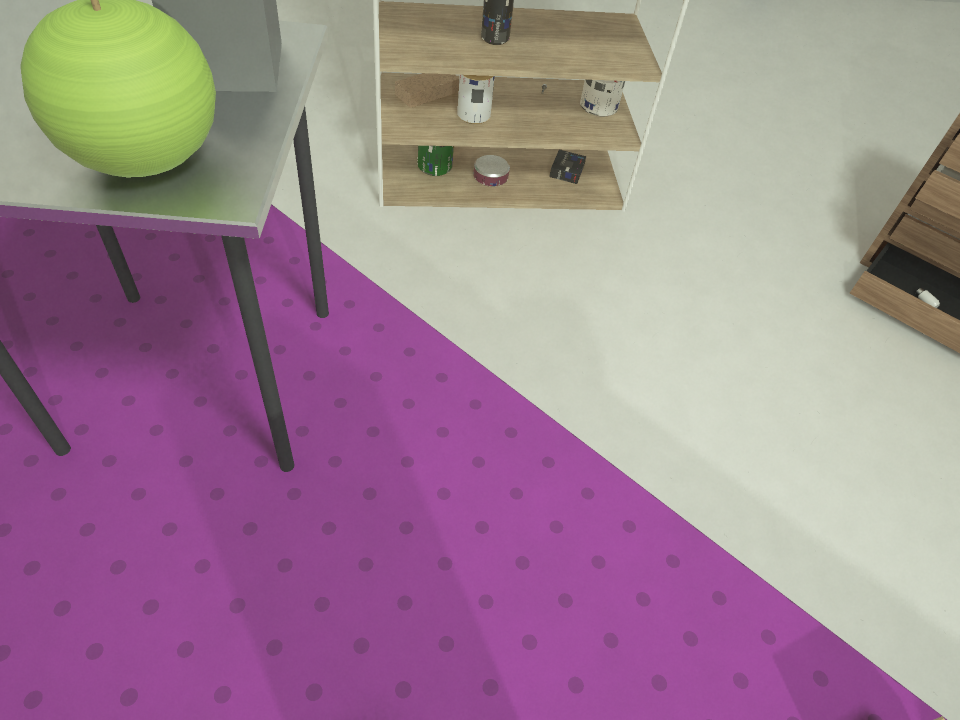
**Question:** What's the depth of pixel (47, 426) in this frame in mm? A rough figure will do. Answer in a sentence.
**Answer:** From the viewpoint of this photo, pixel (47, 426) is 418 millimeters away.

**Question:** Report the depth value at pixel (55, 445). Report lengths in mm. A rough figure will do. Answer in a sentence.
**Answer:** Along the camera's viewing axis, pixel (55, 445) is 432 millimeters out.

**Question:** Which object lies further away from the lens, pixel (304, 198) or pixel (649, 354)? Answer in a sentence.
**Answer:** Of pixel (304, 198) and pixel (649, 354), the more distant from the viewpoint is pixel (649, 354).

**Question:** Determine whether pixel (270, 367) or pixel (289, 452) is closer to the camera. Answer in a sentence.
**Answer:** Of pixel (270, 367) and pixel (289, 452), nearest the camera position is pixel (270, 367).

